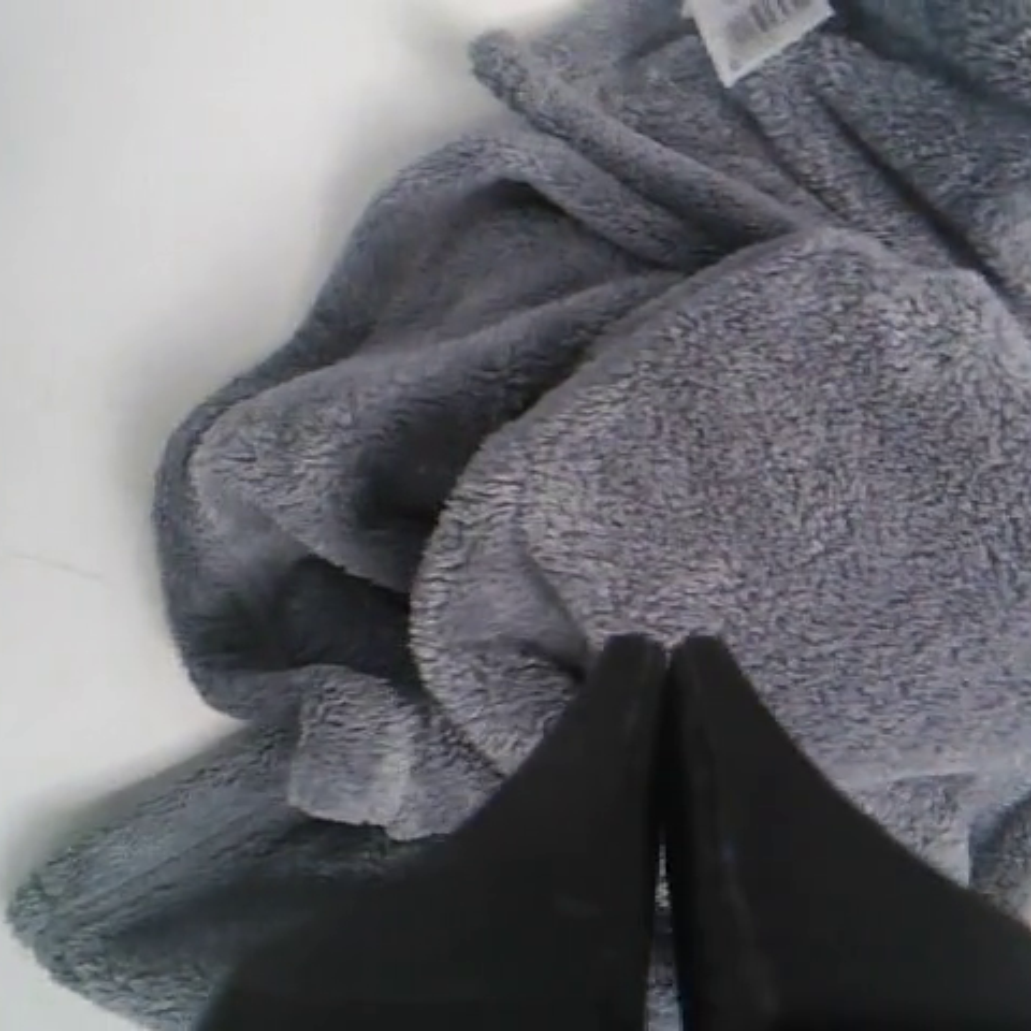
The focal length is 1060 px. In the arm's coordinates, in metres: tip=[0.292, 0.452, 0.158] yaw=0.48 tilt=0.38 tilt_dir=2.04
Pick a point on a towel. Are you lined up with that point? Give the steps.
Towel: pixel (828, 475)
Spot straight below the gripper: (644, 614)
Offset right in the picture ≈ 0.033 m
Offset up in the picture ≈ 0.036 m
Picture right, in the arm's axes = (cos(yaw), sin(yaw)) = (cos(0.48), sin(0.48)) = (0.887, 0.462)
Picture up, in the arm's axes = (-sin(yaw), cos(yaw)) = (-0.462, 0.887)
Move = offset right × picture right + offset up × picture up = 0.033 × (0.887, 0.462) + 0.036 × (-0.462, 0.887) = (0.013, 0.047) m
Target = tip + move = (0.292, 0.452) + (0.013, 0.047) = (0.305, 0.499) m
Distance to move = √(0.013² + 0.047²) = 0.049 m
Lined up (within 0.02 m)? 0.049 ≥ 0.02, so no
